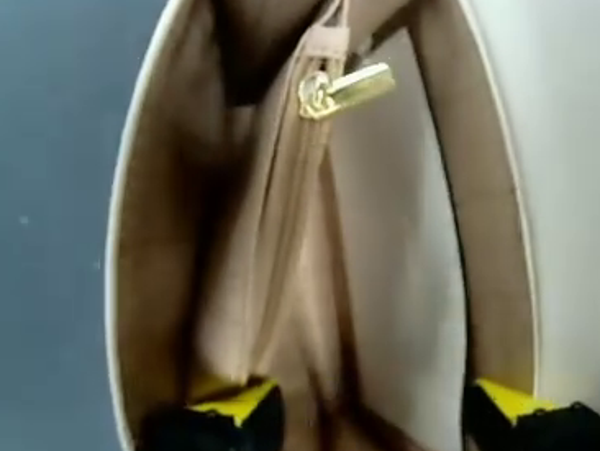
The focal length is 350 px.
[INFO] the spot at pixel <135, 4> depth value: 7 in.
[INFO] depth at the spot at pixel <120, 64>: 7 in.
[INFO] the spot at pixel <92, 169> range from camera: 6 in.
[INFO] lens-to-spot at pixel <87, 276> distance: 6 in.
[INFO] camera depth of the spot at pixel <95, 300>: 6 in.
